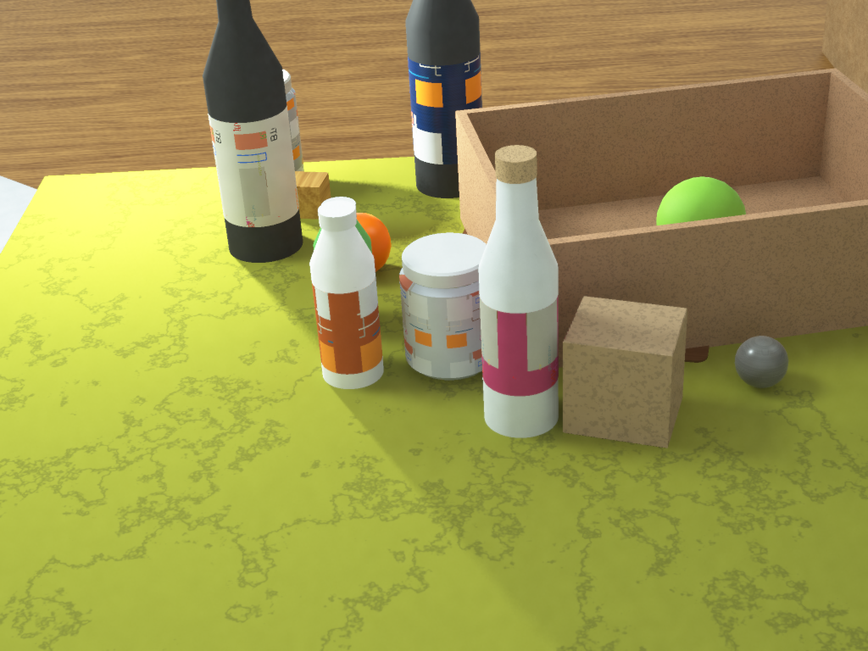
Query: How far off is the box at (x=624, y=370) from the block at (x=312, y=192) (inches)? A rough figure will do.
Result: 20in
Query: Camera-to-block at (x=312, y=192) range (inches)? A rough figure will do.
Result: 54in
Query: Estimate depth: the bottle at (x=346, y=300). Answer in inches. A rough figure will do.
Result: 42in
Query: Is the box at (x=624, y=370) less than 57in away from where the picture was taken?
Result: Yes
